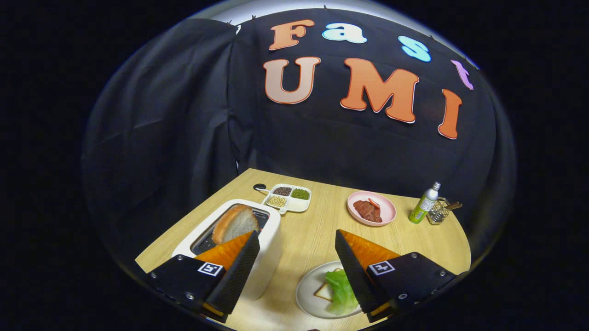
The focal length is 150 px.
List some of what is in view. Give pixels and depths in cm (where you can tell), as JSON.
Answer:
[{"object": "white plate", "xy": [307, 294]}, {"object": "leafy greens", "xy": [342, 290]}, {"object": "toaster", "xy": [271, 230], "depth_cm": 21.9}, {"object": "slice", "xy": [235, 223]}]

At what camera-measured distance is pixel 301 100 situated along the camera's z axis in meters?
0.70

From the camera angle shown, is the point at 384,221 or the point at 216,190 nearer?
the point at 384,221

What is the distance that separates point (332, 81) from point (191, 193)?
1069mm

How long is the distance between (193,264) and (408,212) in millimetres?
718

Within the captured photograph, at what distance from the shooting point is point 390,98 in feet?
1.68

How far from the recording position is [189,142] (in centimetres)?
67.9

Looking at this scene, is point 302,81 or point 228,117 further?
point 228,117

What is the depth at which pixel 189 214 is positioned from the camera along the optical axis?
396 mm

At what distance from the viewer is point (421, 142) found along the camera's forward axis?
54.5 cm

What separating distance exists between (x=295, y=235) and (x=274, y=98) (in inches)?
30.82

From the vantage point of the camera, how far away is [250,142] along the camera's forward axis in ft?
3.20

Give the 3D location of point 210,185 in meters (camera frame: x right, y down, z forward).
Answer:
(-0.590, 0.109, 0.891)

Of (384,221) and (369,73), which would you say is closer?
(384,221)

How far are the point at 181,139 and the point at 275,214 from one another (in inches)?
29.77

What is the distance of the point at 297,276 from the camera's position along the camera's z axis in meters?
0.26

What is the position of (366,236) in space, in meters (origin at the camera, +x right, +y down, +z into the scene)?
(0.213, 0.233, 0.399)

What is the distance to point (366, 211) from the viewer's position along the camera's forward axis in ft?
1.57
